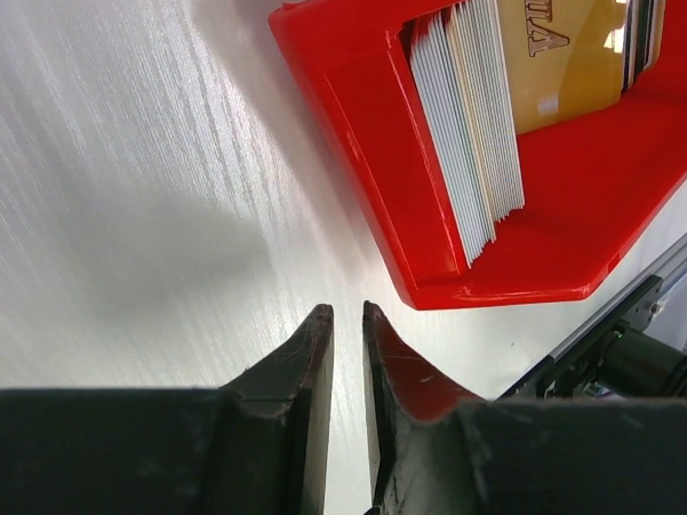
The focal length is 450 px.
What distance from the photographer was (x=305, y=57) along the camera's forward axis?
108mm

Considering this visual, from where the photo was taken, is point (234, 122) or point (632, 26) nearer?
point (234, 122)

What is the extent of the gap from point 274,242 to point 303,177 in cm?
2.6

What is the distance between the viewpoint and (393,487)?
61 millimetres

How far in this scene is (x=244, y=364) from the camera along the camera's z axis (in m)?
0.179

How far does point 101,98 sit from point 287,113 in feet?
0.181

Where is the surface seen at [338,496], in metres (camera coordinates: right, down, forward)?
(-0.003, 0.142, 0.263)

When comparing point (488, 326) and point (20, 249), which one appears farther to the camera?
point (488, 326)

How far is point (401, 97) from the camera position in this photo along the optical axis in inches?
4.51

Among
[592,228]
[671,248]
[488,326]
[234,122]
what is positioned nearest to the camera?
[234,122]

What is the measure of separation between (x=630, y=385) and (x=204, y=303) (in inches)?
15.47

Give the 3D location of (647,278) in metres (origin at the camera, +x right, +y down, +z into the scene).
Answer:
(0.311, 0.021, 0.452)

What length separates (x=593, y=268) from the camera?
0.495 ft

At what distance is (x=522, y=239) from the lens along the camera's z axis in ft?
0.541

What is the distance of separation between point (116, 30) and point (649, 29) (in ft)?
0.676

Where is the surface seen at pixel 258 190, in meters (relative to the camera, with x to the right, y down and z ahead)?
(-0.029, -0.023, 0.151)

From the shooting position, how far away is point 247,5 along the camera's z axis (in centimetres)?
12.6

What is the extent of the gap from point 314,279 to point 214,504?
0.146 meters

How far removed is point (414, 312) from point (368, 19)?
16.2cm

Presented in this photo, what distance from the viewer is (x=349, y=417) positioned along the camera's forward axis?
0.777 feet

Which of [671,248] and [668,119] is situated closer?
[668,119]

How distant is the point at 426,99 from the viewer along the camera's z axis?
0.399ft

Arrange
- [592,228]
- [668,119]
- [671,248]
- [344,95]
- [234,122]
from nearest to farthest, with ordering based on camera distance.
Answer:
[344,95], [234,122], [592,228], [668,119], [671,248]
